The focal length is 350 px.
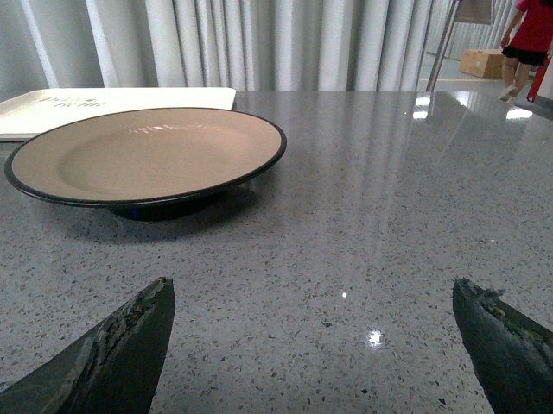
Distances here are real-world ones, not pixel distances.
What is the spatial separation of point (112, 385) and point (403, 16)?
2.471 feet

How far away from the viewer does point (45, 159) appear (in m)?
0.288

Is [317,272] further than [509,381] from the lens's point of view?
Yes

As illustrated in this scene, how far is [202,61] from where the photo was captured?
68.7 cm

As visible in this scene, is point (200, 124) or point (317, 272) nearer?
point (317, 272)

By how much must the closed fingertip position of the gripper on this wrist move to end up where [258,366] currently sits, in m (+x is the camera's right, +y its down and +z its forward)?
(-0.016, 0.052, 0.063)

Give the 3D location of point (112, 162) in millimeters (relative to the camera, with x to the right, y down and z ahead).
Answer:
(-160, -47, 333)

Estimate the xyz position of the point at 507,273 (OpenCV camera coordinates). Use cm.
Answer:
(15.1, 4.1, 22.2)

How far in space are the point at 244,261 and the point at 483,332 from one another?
0.539 feet

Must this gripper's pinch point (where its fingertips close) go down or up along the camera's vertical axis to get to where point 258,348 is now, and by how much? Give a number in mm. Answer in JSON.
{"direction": "down", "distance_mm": 47}

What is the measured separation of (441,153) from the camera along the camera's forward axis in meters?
0.413

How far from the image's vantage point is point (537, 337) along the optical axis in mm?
73

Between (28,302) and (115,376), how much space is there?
17.1 cm

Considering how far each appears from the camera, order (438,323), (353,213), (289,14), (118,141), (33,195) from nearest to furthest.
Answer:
1. (438,323)
2. (33,195)
3. (353,213)
4. (118,141)
5. (289,14)

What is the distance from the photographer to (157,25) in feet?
2.125

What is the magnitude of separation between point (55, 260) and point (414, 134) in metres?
0.438

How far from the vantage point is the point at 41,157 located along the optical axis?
0.289 m

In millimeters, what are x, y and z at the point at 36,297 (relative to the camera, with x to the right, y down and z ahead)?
(-143, 52, 202)

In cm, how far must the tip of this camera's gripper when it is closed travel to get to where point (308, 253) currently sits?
14.1

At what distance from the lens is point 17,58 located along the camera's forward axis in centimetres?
71.3

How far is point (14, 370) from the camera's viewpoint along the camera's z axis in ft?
0.531

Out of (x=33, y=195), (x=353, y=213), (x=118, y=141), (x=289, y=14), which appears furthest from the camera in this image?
(x=289, y=14)

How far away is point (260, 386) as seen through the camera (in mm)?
155

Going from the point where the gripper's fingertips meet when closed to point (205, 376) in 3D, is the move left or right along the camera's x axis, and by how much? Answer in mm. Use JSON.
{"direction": "left", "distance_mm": 41}

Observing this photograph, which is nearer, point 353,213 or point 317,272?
point 317,272

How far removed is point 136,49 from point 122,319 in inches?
29.72

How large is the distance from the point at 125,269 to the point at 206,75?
56.9 cm
